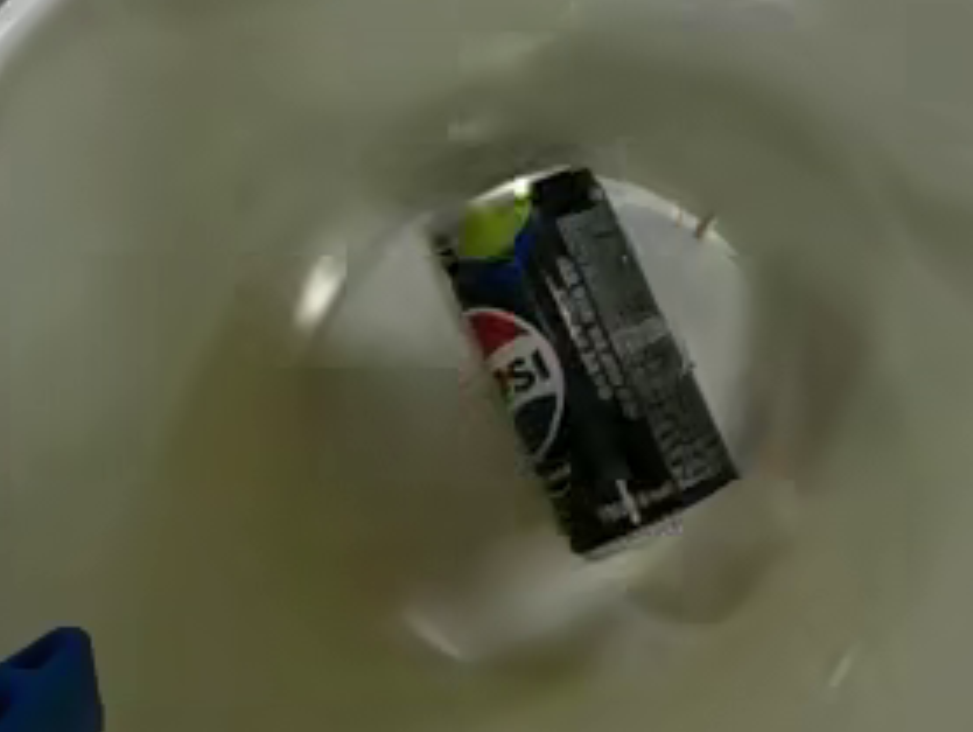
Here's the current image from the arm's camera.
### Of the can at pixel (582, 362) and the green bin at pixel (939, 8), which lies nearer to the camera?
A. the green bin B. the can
A

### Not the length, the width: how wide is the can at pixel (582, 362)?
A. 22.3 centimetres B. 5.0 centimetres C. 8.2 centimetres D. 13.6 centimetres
B

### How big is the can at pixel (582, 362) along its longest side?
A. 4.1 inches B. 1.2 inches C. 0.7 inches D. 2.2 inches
A

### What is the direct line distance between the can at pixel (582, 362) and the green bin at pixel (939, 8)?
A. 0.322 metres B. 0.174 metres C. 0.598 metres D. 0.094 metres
B

